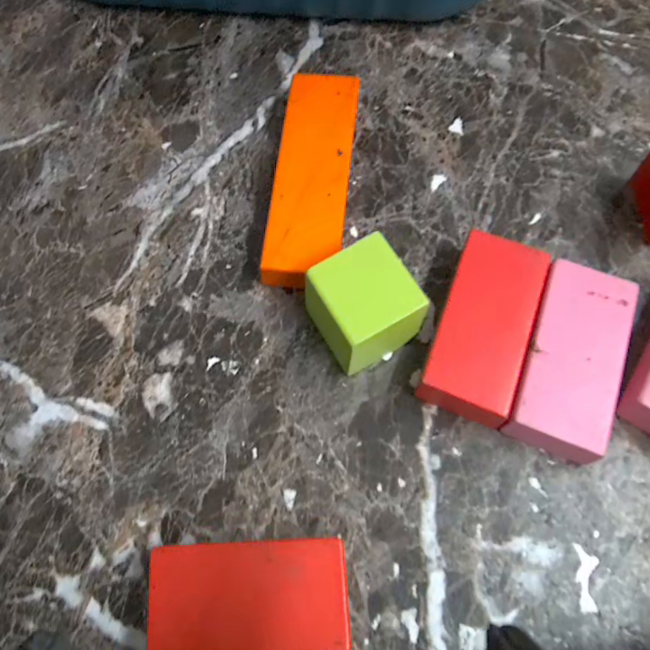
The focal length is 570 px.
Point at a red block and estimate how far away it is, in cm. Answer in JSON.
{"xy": [246, 602], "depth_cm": 16.8}
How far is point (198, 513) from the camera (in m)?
0.19
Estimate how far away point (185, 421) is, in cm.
20.5
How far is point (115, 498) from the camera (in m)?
0.20
